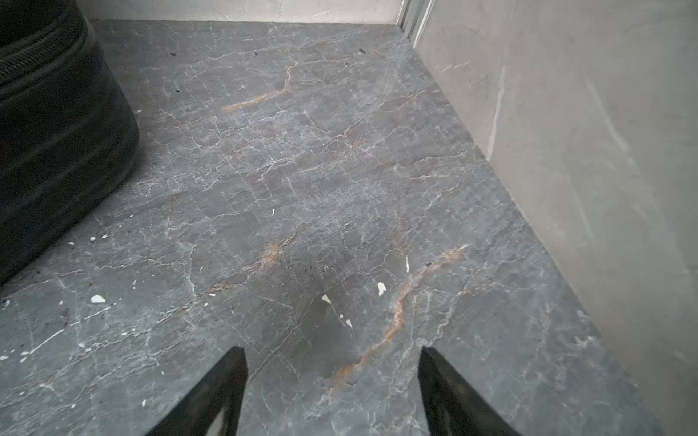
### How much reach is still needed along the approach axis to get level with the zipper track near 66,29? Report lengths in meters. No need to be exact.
0.10 meters

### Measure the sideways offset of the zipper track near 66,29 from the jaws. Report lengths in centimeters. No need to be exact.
left by 16 centimeters

